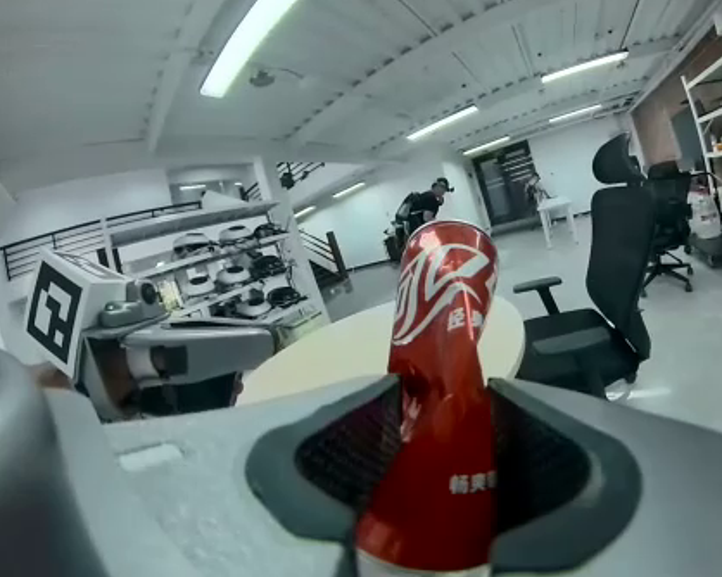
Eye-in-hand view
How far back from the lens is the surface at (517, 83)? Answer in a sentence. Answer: Measured from the camera, the surface at (517, 83) is 2.60 m away.
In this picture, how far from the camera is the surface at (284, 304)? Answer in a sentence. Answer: The depth at the surface at (284, 304) is 2.96 m.
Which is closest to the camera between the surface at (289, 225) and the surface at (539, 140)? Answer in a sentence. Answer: Looking at the surface at (289, 225) and the surface at (539, 140), the camera sits closer to the surface at (289, 225).
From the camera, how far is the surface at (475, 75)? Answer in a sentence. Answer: In camera coordinates, the surface at (475, 75) has a depth of 2.39 m.
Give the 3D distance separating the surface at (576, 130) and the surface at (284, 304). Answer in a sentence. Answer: Between the surface at (576, 130) and the surface at (284, 304), the distance is 5.55 m.
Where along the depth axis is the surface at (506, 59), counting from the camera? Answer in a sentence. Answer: The surface at (506, 59) lies at roughly 2.04 m from the camera.
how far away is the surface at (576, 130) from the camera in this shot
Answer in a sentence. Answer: The camera sees the surface at (576, 130) at a depth of 3.15 m.
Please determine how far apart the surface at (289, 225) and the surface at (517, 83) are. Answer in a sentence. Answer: The direct distance between the surface at (289, 225) and the surface at (517, 83) works out to 3.71 m.
